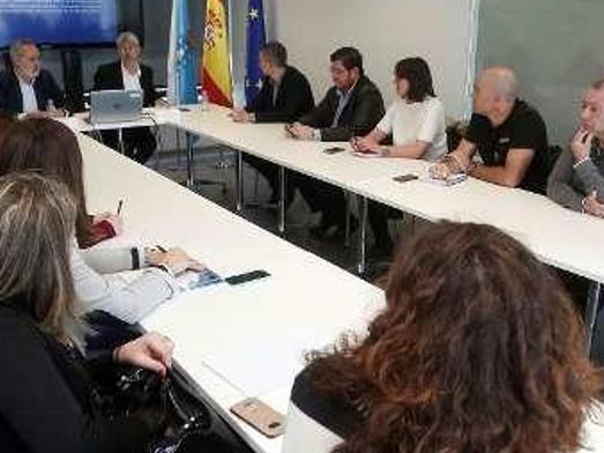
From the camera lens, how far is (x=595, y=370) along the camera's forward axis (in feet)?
3.21

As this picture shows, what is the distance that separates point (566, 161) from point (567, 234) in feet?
1.73

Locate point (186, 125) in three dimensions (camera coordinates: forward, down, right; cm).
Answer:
(508, -74, -84)

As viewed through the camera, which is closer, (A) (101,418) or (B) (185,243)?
(A) (101,418)

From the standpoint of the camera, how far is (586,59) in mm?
4508

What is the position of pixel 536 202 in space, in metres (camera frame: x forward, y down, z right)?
(3.06, -0.10, 1.04)

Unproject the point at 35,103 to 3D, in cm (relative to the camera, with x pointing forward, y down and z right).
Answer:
(535, -94, -205)

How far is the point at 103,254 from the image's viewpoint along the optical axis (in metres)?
2.32

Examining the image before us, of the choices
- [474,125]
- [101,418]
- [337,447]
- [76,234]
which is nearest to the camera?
[337,447]

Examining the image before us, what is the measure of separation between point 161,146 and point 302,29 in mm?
1806

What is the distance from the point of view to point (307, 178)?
15.6 feet

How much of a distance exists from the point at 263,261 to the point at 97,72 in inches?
157

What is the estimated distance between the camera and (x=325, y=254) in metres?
4.31

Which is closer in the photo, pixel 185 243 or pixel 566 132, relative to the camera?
pixel 185 243

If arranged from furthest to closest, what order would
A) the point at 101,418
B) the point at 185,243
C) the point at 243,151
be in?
the point at 243,151, the point at 185,243, the point at 101,418

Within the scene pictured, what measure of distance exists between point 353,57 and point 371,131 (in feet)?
1.67

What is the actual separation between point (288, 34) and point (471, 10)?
7.84 ft

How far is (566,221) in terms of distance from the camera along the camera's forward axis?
278 cm

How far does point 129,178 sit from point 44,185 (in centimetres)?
224

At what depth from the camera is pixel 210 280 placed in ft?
7.23

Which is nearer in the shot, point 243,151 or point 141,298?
point 141,298

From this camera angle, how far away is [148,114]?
5443mm

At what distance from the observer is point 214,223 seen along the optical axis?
285 cm
